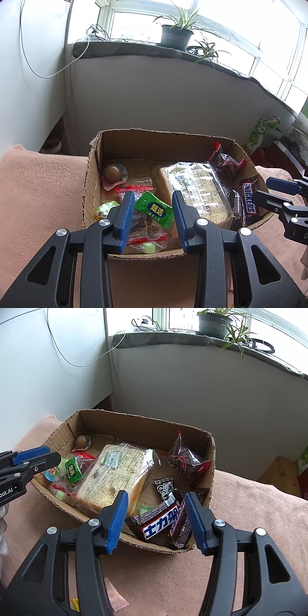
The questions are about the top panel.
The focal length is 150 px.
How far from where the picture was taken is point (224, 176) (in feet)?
0.82

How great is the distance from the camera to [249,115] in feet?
2.40

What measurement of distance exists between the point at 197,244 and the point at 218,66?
27.41 inches

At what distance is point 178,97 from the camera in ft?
2.05

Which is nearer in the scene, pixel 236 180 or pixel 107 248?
pixel 107 248

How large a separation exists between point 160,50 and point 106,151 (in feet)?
1.58

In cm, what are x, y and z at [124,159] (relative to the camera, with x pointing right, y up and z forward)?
(-5.2, -1.0, 24.5)

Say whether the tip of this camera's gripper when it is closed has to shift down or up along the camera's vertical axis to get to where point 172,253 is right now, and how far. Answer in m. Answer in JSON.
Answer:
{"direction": "down", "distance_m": 0.055}

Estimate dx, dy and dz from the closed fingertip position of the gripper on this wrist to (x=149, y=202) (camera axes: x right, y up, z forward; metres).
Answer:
(-0.004, -0.016, 0.030)

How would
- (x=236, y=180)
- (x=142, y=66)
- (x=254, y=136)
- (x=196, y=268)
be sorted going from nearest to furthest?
(x=196, y=268), (x=236, y=180), (x=142, y=66), (x=254, y=136)

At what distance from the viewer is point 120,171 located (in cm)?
21.4

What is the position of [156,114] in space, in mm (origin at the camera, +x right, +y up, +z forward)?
(13, 186, 676)

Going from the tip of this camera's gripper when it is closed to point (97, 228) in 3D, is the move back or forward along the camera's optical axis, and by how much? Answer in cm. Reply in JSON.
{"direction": "back", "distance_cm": 5.9}

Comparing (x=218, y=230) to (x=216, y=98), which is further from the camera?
(x=216, y=98)

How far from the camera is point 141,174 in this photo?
23.3 centimetres

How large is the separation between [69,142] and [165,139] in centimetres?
67.5

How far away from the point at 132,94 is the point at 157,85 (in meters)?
0.12

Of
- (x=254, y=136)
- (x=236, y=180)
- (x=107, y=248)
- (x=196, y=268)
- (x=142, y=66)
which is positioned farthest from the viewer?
(x=254, y=136)

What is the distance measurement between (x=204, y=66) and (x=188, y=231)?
0.65 m

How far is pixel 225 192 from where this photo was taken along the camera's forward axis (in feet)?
0.74

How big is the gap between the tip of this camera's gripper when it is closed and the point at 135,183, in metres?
0.09

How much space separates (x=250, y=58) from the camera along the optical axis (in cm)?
110.8

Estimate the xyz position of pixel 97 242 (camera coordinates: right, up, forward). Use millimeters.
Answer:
(-29, -44, 59)

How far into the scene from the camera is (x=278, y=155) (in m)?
0.63

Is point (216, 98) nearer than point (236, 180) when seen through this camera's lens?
No

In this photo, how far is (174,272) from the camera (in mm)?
136

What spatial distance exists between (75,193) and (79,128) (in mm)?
579
